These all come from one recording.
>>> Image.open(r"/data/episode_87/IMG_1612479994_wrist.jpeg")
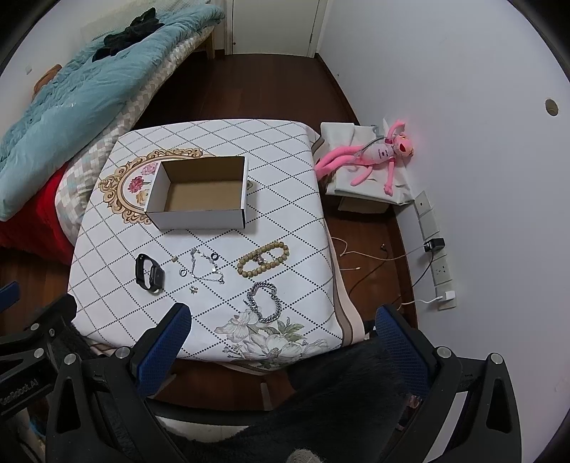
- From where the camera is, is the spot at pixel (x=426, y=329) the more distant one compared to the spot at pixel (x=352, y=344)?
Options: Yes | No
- Yes
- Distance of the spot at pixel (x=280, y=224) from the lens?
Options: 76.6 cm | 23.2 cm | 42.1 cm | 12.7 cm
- 42.1 cm
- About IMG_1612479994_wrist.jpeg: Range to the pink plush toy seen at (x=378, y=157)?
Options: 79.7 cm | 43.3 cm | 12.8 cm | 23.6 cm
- 79.7 cm
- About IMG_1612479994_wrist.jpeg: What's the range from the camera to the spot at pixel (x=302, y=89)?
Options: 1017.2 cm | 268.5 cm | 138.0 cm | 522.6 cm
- 138.0 cm
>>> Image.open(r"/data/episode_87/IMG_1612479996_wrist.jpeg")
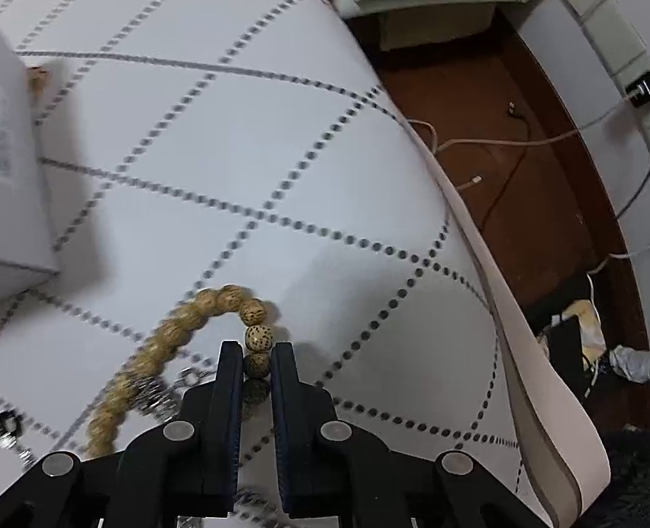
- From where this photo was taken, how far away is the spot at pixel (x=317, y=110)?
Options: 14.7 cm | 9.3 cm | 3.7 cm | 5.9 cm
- 14.7 cm
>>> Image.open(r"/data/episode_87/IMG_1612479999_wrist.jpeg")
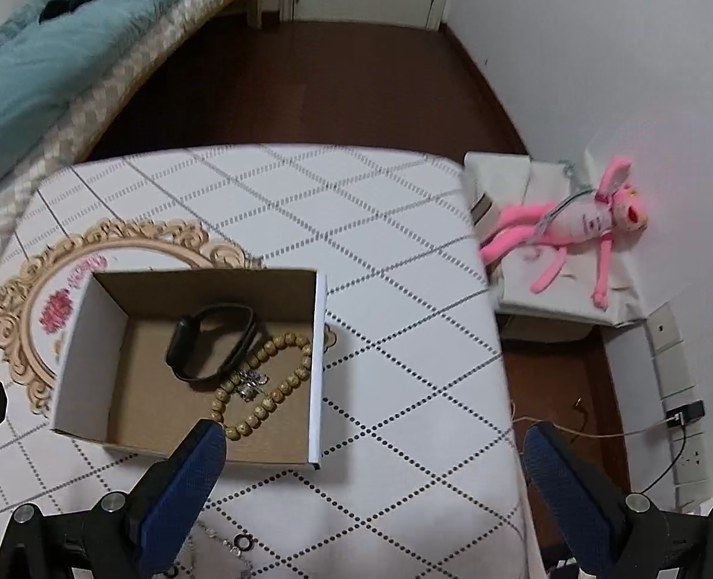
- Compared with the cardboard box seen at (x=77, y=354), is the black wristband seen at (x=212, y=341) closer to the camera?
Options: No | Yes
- No
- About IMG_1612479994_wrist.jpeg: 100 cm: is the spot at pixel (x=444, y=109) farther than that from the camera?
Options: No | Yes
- No
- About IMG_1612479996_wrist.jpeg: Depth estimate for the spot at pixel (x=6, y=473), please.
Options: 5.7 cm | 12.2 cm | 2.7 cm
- 12.2 cm
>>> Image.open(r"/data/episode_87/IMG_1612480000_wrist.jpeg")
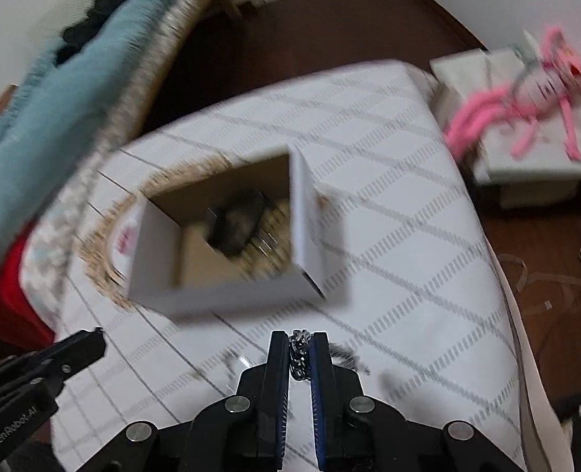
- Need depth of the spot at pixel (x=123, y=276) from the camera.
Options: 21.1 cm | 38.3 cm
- 38.3 cm
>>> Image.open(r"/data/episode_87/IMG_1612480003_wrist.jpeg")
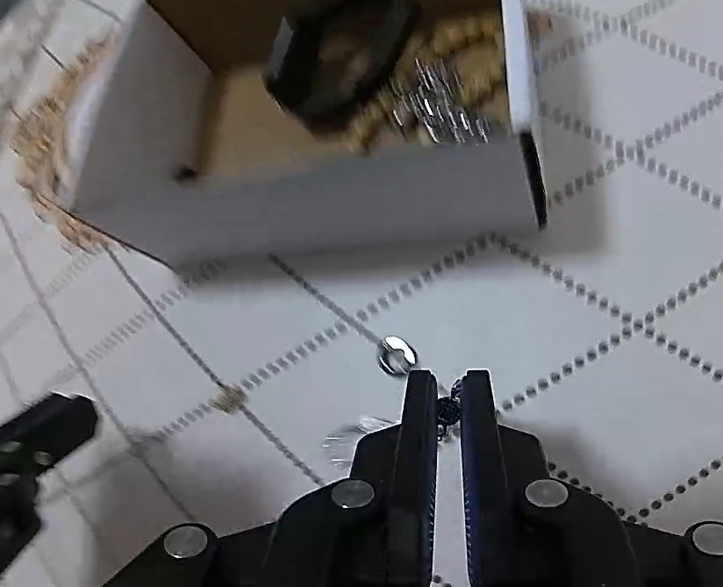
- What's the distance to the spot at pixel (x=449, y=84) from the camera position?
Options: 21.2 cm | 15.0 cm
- 21.2 cm
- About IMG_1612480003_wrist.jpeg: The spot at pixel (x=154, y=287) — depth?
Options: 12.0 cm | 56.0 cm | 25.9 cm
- 25.9 cm
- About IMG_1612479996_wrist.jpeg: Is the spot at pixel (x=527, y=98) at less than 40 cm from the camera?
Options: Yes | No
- No
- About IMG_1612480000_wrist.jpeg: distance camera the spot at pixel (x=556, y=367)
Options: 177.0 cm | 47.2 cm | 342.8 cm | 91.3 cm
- 47.2 cm
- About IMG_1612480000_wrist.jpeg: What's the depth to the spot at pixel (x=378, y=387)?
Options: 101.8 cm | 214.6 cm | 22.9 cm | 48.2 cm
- 22.9 cm
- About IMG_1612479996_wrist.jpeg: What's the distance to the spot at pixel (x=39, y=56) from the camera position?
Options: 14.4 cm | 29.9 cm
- 14.4 cm
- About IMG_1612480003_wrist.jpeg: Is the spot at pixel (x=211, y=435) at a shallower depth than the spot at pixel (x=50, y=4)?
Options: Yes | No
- Yes
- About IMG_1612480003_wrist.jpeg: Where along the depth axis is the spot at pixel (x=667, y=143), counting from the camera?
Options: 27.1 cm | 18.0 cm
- 18.0 cm
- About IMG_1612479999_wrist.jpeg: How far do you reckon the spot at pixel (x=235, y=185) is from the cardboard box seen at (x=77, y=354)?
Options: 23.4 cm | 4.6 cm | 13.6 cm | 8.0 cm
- 23.4 cm
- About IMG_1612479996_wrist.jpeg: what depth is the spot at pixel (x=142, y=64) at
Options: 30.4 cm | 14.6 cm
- 14.6 cm
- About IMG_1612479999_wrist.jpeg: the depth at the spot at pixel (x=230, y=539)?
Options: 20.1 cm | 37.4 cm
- 20.1 cm
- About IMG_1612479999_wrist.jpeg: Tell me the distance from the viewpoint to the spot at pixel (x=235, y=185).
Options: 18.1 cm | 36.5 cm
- 36.5 cm
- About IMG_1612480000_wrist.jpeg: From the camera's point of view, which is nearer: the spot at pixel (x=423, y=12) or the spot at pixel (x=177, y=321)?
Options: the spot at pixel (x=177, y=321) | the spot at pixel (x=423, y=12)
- the spot at pixel (x=177, y=321)
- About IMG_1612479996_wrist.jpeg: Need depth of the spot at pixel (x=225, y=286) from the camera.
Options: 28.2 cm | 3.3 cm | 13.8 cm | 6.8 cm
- 13.8 cm
